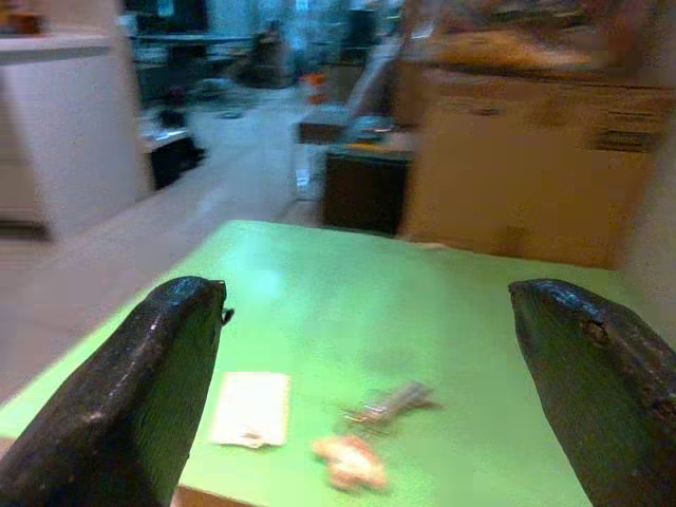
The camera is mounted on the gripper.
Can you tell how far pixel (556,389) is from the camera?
0.085 m
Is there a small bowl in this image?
no
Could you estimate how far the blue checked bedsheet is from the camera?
not found
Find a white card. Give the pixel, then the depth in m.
(251,408), 0.371 m
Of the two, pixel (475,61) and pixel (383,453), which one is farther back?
pixel (475,61)
